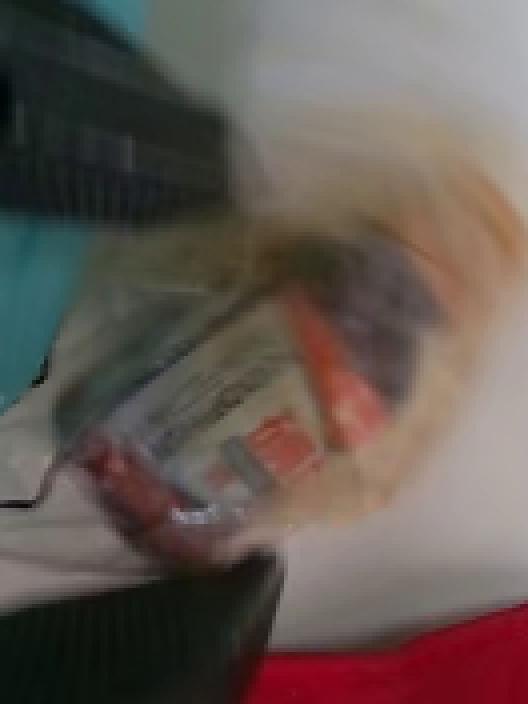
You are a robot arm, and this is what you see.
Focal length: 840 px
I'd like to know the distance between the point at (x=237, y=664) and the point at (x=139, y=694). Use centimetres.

1.8cm.

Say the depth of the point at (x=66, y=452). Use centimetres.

9.0cm.

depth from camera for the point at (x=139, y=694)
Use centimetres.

7.5cm.

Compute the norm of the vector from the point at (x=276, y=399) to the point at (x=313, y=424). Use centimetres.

0.5cm.

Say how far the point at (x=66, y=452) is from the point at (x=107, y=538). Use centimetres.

1.1cm.

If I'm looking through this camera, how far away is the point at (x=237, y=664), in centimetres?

9.0cm.

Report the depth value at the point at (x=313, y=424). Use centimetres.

9.2cm.

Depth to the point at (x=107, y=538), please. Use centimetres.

9.3cm.

